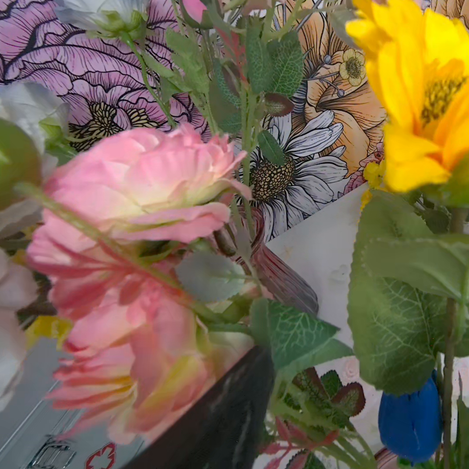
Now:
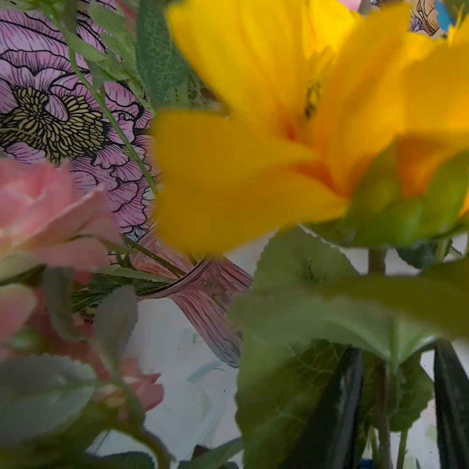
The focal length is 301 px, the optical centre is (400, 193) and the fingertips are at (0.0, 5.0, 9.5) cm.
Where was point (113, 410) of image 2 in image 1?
[250, 300]
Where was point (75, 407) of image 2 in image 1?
[233, 290]
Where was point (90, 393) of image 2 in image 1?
[241, 283]
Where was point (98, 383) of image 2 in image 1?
[244, 278]
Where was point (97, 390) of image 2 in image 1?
[244, 283]
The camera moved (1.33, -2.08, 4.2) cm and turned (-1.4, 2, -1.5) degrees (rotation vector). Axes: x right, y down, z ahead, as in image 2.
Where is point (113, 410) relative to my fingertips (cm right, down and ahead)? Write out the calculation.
Match in image 1: (250, 300)
Lens distortion: small
Without the rotation = (250, 300) rotated by (1.4, -2, 1.5) degrees = (235, 290)
Shift in x = 235 - 113 = 122 px
Pixels from centre = 235 - 400 = -165 px
Depth = (focal length * move right - pixels from centre * move ahead) / shift = (301 * 1.33 - (-165) * 4.2) / 122 = (400.33 - (-693)) / 122 = 1093.33 / 122 = 9.0 cm
Right of the camera: about -8.6 cm
Down from the camera: about 6.1 cm
From the fingertips = (right, down, depth) - fingertips = (-8.6, 6.1, 9.0) - (0.0, 5.0, 9.5) = (-8.6, 1.1, -0.5) cm
If I closed now, would that point be between the fingertips? no
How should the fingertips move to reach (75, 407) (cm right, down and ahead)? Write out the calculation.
Match in image 1: (233, 290)
Lens distortion: small
Without the rotation = (233, 290) rotated by (1.4, -2, 1.5) degrees = (218, 279)
Shift in x = 218 - 75 = 143 px
Pixels from centre = 218 - 400 = -182 px
Depth = (focal length * move right - pixels from centre * move ahead) / shift = (301 * 1.33 - (-182) * 4.2) / 143 = (400.33 - (-764.4)) / 143 = 1164.73 / 143 = 8.1 cm
Right of the camera: about -8.8 cm
Down from the camera: about 5.4 cm
From the fingertips = (right, down, depth) - fingertips = (-8.8, 5.4, 8.1) - (0.0, 5.0, 9.5) = (-8.8, 0.4, -1.4) cm
If I closed now, would that point be between the fingertips? no
